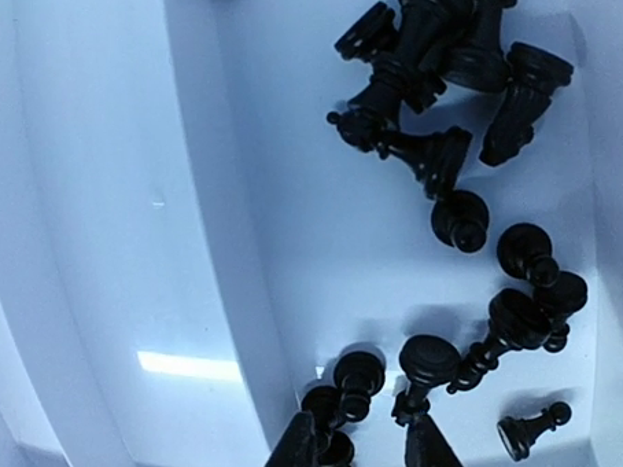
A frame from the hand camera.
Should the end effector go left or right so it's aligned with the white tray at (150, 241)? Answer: left
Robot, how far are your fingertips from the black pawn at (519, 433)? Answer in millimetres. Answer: 64 mm
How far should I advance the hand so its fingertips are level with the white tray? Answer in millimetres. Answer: 55 mm
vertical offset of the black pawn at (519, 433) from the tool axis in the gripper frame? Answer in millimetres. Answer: down 34 mm
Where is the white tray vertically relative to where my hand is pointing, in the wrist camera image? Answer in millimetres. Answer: up 17 mm
